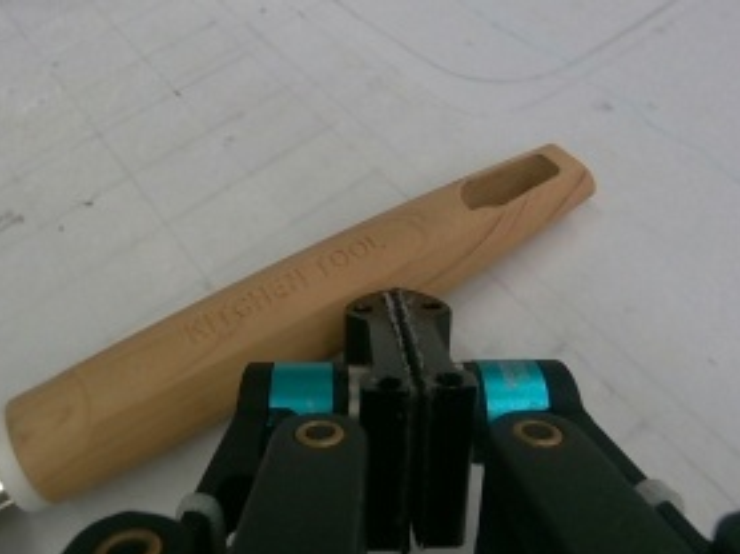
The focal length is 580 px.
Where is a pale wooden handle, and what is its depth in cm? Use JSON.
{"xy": [134, 400], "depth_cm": 10.0}
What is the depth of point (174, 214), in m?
0.135
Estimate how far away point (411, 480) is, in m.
0.077
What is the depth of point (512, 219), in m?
0.116
